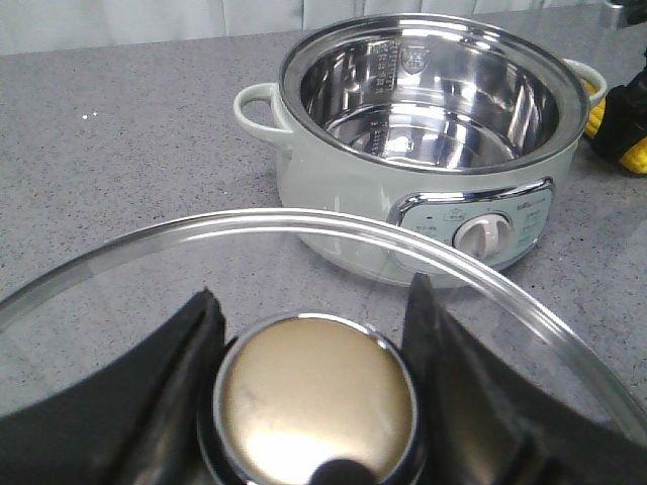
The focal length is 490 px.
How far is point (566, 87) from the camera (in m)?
0.384
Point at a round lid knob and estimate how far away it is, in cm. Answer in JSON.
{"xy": [315, 389], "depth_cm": 9.5}
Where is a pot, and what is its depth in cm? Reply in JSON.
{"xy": [432, 125], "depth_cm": 49.4}
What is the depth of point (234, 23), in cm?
72.5
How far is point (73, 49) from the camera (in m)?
0.695
